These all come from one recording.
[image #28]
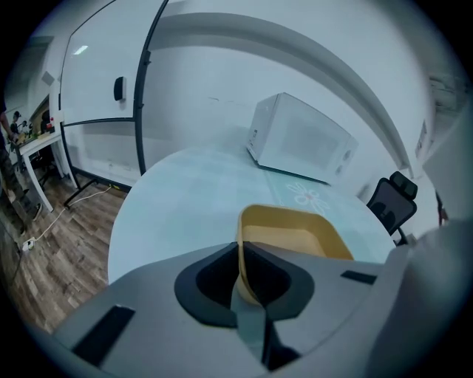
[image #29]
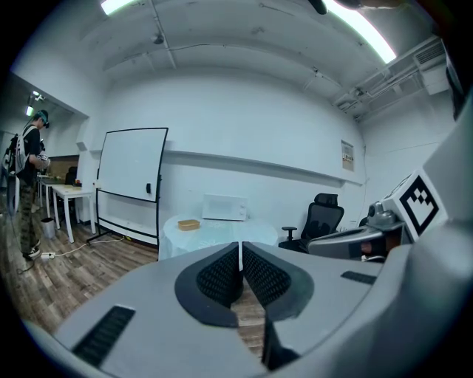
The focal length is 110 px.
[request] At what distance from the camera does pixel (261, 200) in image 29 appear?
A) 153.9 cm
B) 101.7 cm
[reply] A
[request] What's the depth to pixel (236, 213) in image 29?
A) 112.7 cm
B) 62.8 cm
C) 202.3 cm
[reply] A
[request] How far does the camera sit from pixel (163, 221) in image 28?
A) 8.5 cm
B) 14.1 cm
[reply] B
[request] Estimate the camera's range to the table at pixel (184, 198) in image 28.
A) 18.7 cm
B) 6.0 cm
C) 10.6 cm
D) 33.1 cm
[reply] A
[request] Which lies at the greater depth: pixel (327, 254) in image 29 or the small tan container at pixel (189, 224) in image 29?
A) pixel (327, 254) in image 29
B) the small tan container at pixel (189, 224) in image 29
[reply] B
